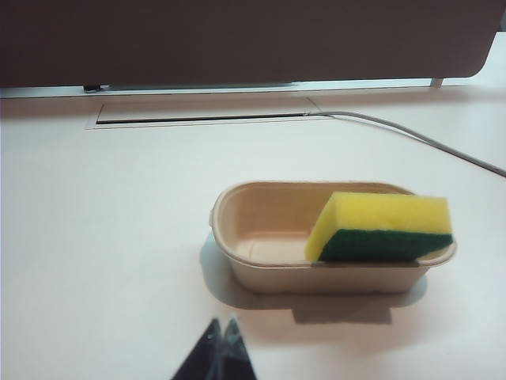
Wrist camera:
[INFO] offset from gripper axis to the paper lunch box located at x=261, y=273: Right 9 mm, down 89 mm
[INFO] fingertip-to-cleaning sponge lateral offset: Right 80 mm
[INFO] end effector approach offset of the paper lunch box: 123 mm
